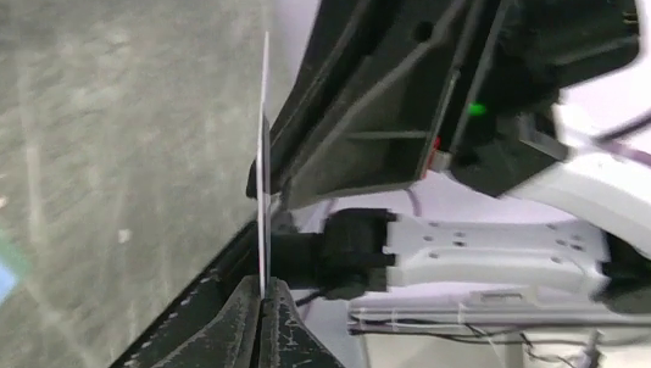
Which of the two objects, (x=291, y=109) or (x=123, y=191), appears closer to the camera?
(x=291, y=109)

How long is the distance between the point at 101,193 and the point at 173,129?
0.113 meters

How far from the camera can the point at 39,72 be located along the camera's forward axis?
0.321m

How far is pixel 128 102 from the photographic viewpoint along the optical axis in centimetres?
40.2

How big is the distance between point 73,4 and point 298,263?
320mm

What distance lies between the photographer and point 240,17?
24.15 inches

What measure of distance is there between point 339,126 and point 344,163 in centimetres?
2.0

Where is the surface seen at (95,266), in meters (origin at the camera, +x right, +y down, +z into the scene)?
(-0.157, 0.056, 0.346)

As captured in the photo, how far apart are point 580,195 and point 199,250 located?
0.313m

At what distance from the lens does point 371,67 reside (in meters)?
0.191

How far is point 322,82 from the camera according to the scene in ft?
0.632

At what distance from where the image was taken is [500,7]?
0.222m

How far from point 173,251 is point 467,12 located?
12.36 inches

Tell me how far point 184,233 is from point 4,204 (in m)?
0.182

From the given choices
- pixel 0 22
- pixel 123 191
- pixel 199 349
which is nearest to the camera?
pixel 199 349

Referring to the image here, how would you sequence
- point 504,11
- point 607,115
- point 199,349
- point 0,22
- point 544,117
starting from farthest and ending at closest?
point 607,115 → point 544,117 → point 0,22 → point 504,11 → point 199,349

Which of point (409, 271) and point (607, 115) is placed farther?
point (607, 115)

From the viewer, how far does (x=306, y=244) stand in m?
0.561

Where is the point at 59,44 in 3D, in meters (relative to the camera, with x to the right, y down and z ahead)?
(-0.175, -0.091, 0.340)

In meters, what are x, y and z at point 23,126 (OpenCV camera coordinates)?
(-0.180, -0.035, 0.304)

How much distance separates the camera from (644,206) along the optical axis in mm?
388

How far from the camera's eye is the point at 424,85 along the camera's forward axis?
0.220 meters

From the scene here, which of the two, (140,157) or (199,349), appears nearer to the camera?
(199,349)
